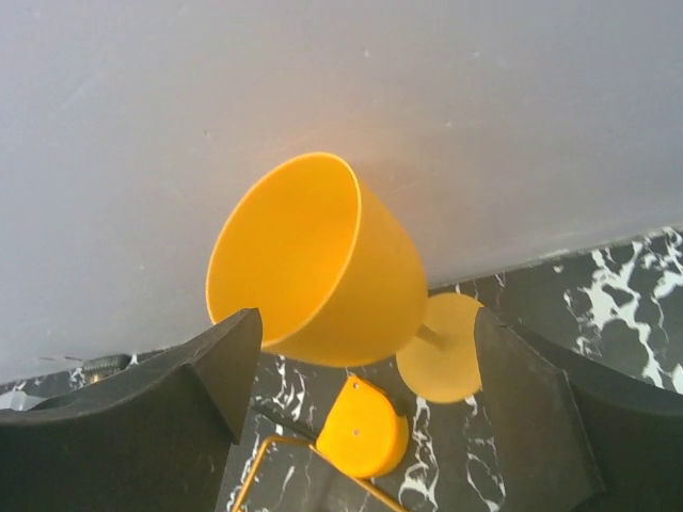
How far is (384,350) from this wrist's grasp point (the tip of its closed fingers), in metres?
0.063

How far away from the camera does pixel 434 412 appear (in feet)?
0.964

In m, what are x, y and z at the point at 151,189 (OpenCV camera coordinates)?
(-0.105, -0.037, 0.263)

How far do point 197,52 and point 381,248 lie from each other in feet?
0.341

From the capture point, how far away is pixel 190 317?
42.0 cm

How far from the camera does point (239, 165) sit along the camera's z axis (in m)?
0.243

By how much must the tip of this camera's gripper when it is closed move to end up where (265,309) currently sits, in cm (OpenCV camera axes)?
(-3.9, 0.7, 7.4)

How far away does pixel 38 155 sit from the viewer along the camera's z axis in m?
0.237

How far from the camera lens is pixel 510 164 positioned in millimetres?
230

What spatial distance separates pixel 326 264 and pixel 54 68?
0.142m

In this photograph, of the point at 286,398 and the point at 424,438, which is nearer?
the point at 424,438

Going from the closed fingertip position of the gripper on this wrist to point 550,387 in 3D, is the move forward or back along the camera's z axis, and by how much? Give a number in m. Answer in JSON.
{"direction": "back", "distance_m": 0.066}

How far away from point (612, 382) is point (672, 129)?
17.8 centimetres

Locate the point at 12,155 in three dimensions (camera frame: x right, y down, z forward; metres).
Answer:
(-0.162, -0.050, 0.237)

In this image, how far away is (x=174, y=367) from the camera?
0.312 ft

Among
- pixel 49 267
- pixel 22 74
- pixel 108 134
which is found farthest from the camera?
pixel 49 267

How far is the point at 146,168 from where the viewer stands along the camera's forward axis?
0.246 meters

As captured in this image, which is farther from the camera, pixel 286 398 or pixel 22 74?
pixel 286 398

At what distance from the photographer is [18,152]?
0.772ft

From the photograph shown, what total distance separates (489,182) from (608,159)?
0.059m

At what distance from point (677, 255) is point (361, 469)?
0.738 ft

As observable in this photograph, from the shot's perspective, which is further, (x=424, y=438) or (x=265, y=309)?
(x=424, y=438)

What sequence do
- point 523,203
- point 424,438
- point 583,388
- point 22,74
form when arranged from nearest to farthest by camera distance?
point 583,388 → point 22,74 → point 523,203 → point 424,438

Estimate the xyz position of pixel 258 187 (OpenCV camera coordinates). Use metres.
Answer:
(-0.038, -0.032, 0.216)

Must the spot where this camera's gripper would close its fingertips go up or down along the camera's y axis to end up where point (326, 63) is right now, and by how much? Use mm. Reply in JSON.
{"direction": "up", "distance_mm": 96}

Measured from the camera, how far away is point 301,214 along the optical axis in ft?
0.757

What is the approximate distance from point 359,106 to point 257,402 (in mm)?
272
